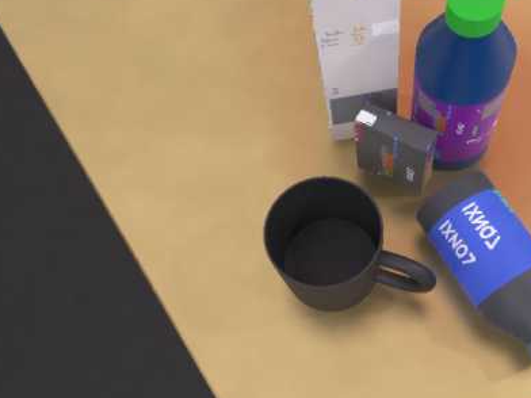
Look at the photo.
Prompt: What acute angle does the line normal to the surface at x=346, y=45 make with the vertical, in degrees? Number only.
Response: 90

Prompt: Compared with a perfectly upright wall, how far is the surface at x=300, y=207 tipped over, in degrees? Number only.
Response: 3

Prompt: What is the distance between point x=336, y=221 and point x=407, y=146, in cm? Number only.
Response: 7.7

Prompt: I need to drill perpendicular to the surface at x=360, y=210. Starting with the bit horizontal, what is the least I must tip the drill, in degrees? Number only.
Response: 3

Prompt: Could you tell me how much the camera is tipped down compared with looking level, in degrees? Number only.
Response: 63

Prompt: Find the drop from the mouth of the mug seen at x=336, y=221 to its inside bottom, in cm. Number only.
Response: 5.8

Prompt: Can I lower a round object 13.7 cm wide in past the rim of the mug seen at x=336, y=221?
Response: no

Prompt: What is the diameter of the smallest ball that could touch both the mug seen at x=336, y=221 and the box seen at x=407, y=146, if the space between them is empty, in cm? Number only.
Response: 3.9

